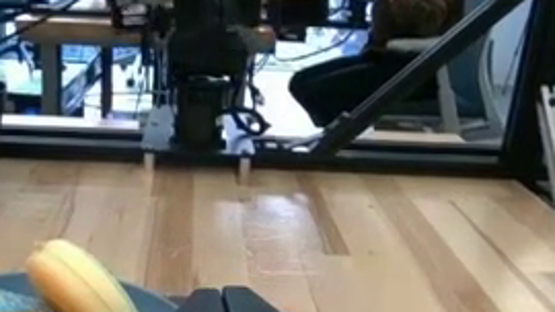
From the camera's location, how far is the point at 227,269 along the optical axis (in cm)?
51.6

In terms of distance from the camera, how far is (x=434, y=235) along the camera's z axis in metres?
0.62

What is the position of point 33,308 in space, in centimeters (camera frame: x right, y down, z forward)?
(-13.0, 8.1, 33.5)

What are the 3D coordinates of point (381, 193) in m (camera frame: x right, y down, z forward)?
(0.104, 0.041, 0.721)

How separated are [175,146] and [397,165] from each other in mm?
253

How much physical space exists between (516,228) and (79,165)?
17.69 inches

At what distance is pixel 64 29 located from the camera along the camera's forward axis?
1984mm

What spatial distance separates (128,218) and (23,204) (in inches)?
4.11

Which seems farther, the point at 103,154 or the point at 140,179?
the point at 103,154

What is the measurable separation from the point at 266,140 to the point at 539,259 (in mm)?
321

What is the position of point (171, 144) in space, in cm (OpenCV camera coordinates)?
(-12.2, -1.3, 75.3)

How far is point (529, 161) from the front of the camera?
798 millimetres

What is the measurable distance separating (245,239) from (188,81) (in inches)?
8.89

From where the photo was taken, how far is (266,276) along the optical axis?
51.2 cm

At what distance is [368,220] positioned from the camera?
0.64 meters

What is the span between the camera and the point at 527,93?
31.36 inches

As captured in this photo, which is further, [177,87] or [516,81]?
[516,81]

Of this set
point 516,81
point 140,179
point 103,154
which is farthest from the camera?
point 516,81

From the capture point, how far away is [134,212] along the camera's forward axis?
0.61 m

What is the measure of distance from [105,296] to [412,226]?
0.37m

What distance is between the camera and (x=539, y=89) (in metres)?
0.79

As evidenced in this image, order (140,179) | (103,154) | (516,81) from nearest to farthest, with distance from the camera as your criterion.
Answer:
(140,179) → (103,154) → (516,81)
